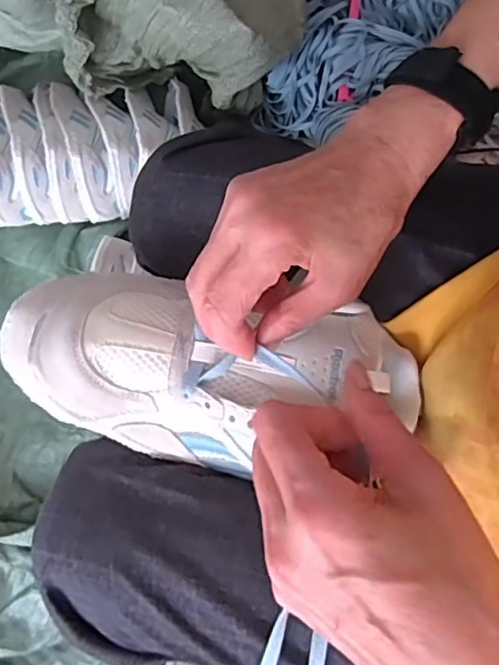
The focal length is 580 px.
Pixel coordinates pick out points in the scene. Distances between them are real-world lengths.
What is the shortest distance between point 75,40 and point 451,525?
0.636 meters

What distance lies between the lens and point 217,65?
64.1 cm

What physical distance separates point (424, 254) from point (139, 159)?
1.481 feet

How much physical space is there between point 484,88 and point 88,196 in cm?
56.7

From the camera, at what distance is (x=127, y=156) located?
71.0 centimetres

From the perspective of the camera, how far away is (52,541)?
0.387 metres

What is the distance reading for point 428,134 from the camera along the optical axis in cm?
27.9

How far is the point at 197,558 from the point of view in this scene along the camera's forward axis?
367 millimetres

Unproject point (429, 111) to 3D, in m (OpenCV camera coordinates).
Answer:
(0.094, -0.115, 0.278)

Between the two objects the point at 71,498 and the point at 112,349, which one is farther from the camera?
the point at 71,498

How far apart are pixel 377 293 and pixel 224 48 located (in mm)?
376

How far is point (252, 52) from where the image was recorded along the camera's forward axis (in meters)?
0.593

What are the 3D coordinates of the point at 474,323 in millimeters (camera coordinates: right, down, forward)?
(137, -10, 357)

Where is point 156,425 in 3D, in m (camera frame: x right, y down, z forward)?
(-0.053, 0.046, 0.371)

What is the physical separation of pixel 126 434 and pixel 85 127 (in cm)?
49.8

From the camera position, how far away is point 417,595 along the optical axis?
0.235 m

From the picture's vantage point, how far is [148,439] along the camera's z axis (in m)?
0.377

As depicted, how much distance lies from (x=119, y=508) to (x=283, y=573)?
14.9 centimetres

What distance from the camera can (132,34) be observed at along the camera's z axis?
64.3cm
